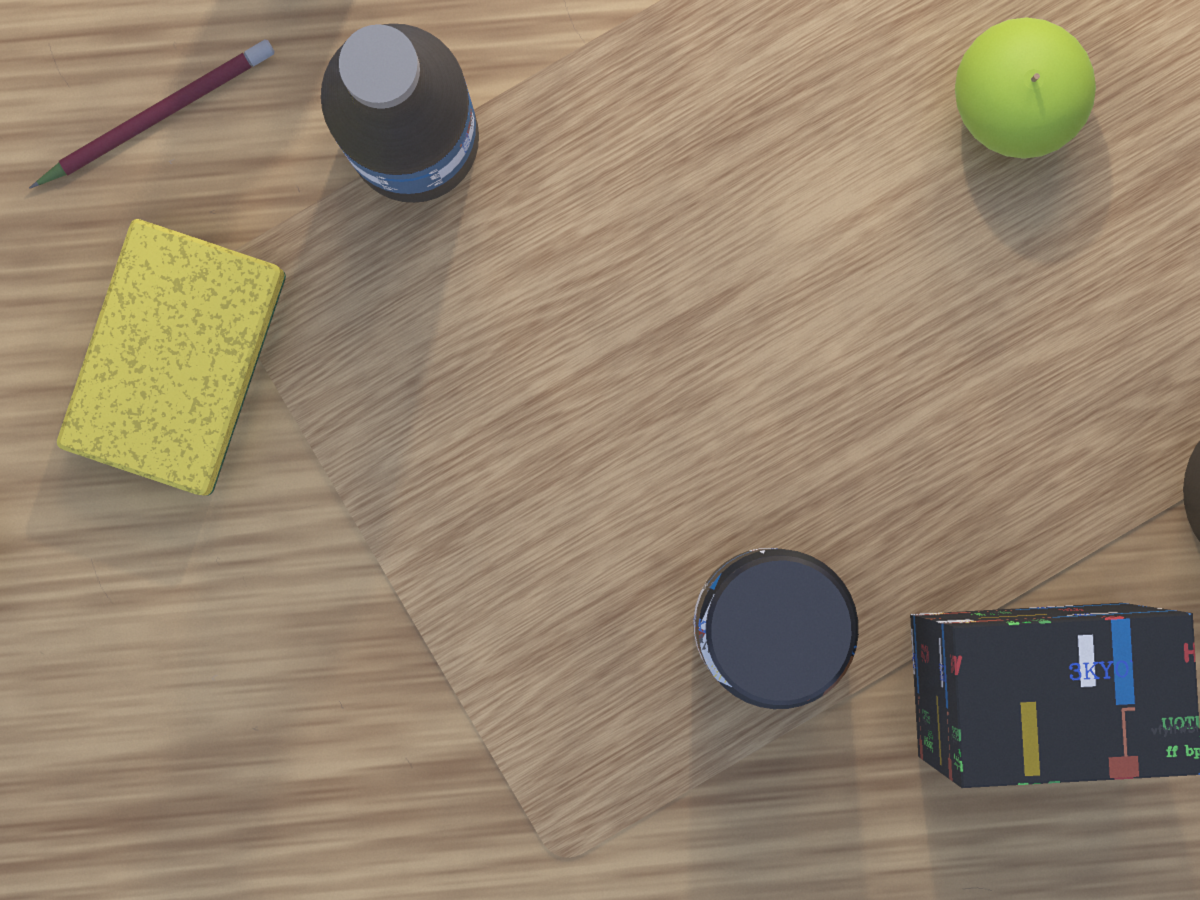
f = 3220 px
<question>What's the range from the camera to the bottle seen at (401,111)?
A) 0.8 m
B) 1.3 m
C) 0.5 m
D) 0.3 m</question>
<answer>B)</answer>
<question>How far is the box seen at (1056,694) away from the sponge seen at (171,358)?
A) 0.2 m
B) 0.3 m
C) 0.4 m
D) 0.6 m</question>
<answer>C)</answer>
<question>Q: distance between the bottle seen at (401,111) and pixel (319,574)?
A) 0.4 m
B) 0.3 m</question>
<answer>B)</answer>
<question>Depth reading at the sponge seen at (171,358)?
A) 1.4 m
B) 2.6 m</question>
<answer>A)</answer>
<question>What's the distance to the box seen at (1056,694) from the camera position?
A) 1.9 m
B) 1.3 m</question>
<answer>B)</answer>
